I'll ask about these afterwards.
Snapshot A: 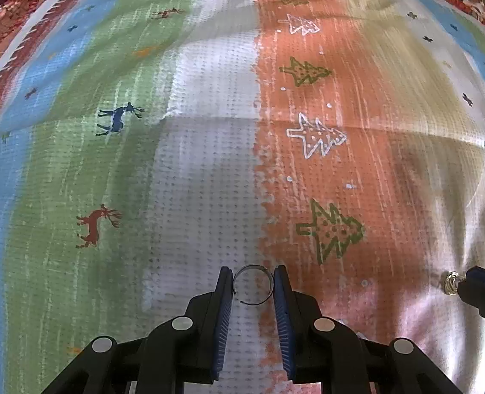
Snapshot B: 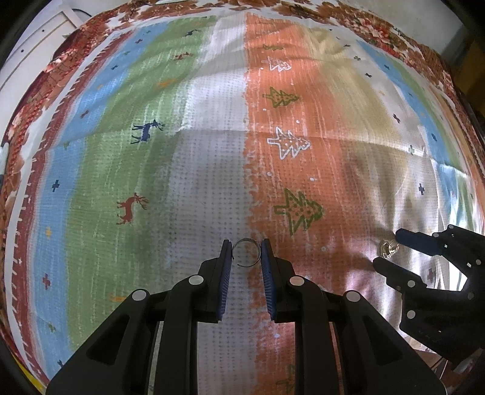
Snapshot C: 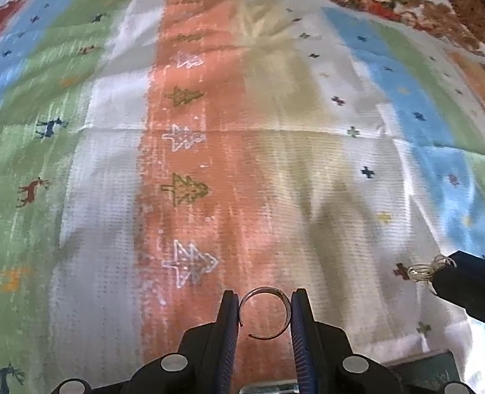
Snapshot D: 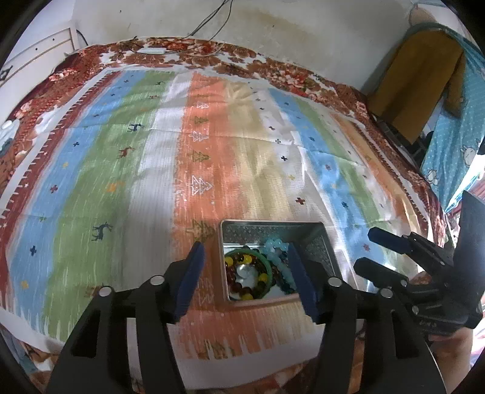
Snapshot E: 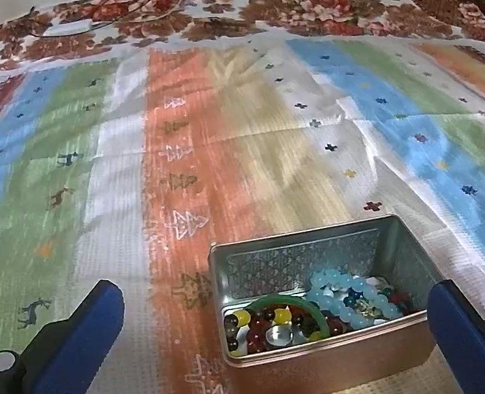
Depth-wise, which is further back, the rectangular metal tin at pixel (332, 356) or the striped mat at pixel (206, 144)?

The farther one is the striped mat.

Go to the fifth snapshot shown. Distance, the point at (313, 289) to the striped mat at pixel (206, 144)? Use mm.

I get 261 millimetres.

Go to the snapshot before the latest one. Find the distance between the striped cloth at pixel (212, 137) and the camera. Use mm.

Close to 380 millimetres.

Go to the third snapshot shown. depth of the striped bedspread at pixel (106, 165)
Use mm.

It's 287 millimetres away.

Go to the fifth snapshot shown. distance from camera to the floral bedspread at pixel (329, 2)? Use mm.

Its depth is about 1002 millimetres.

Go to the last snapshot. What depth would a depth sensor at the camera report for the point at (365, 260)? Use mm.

I'd say 282 millimetres.

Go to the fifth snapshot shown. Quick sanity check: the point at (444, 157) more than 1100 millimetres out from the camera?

No.

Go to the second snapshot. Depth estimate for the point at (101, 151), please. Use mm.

Looks like 149 millimetres.

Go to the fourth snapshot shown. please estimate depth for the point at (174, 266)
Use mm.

Its depth is about 88 millimetres.

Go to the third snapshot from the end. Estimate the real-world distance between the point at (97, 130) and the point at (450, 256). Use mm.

Roughly 316 millimetres in a straight line.

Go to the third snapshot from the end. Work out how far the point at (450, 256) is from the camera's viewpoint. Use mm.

That's 145 millimetres.

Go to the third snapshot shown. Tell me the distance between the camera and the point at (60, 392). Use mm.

Its depth is about 61 millimetres.

